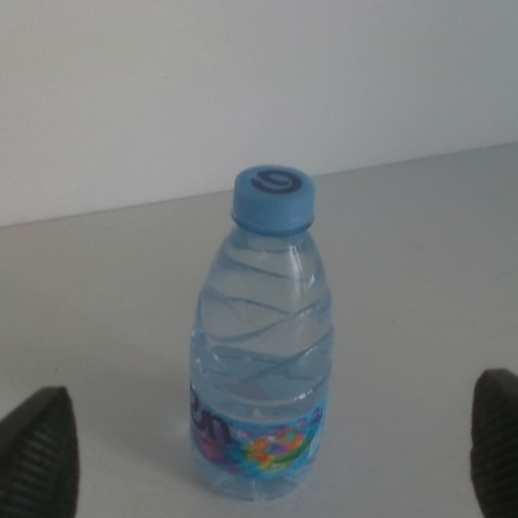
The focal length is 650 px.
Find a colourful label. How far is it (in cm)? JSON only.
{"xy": [265, 452], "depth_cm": 29.6}
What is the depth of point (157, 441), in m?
0.347
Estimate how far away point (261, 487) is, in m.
0.315
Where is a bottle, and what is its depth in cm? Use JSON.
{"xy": [262, 337], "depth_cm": 25.9}
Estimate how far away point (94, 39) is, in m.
0.453
